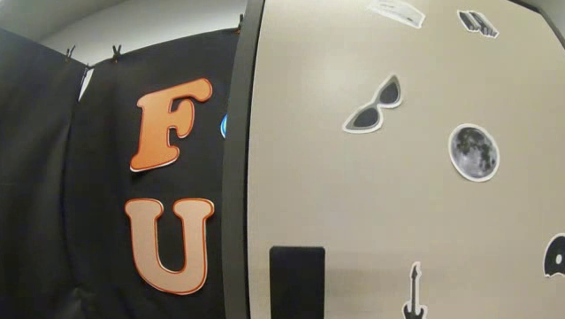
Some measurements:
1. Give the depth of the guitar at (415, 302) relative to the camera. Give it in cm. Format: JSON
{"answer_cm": 13.2}
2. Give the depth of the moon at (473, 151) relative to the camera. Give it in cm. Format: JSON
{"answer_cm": 15.3}
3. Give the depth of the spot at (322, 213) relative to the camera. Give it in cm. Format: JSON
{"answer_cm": 15.2}
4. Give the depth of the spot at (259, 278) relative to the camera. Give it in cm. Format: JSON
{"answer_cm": 15.4}
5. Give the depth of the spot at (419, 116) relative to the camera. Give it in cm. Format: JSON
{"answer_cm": 16.1}
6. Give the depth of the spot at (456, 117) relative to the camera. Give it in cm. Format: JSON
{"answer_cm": 15.9}
